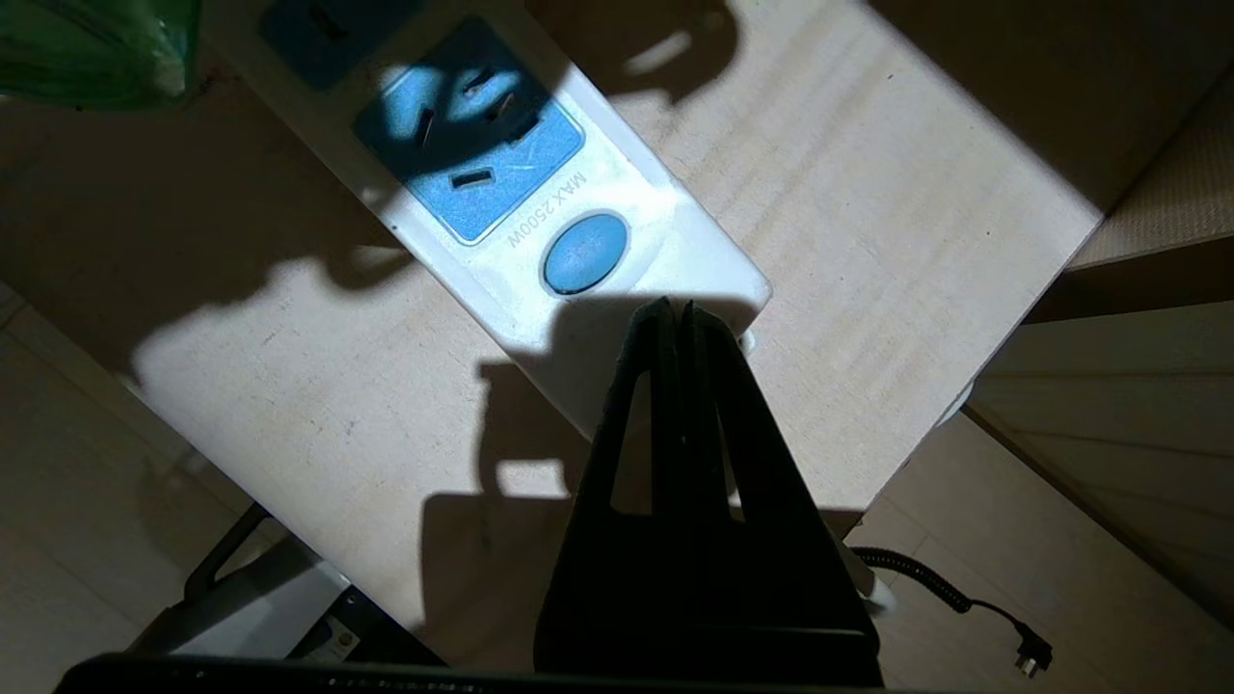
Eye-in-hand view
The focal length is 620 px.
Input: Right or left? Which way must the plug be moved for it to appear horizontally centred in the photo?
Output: Left
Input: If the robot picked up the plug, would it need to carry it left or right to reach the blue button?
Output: Left
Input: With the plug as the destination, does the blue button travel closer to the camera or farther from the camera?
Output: Farther
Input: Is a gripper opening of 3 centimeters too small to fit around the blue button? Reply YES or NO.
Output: NO
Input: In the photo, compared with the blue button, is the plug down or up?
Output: Down
